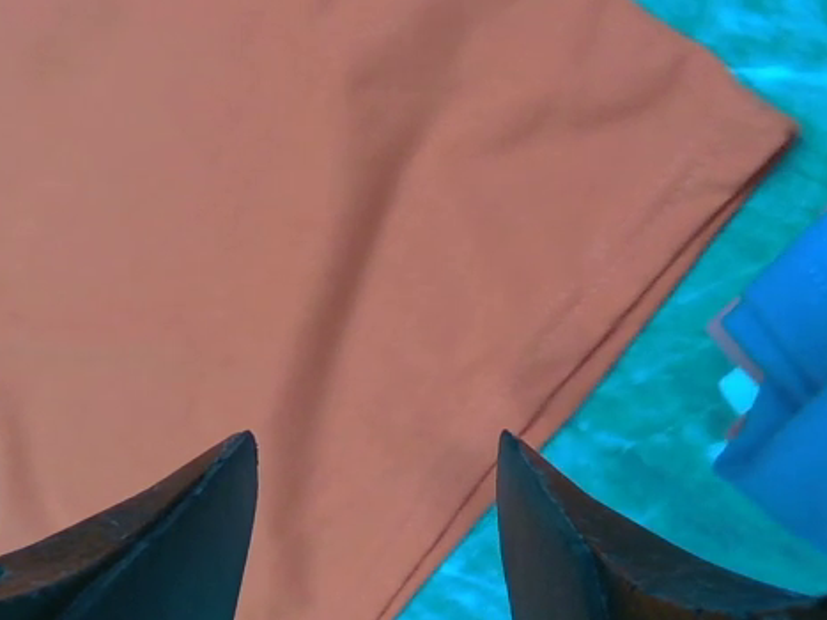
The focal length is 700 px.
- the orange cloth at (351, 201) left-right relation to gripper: left
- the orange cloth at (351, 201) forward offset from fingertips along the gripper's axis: 103 mm
